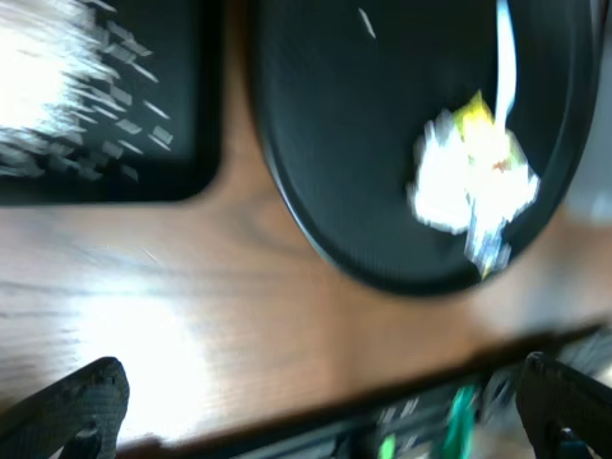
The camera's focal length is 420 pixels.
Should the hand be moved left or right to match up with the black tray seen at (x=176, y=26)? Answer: left
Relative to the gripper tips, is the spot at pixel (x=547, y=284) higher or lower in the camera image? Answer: higher
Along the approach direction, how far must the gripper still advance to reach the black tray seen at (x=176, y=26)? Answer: 7.2 inches
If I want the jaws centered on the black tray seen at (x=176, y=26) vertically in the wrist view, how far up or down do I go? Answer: up 2.9 inches
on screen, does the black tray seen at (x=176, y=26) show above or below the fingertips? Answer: above
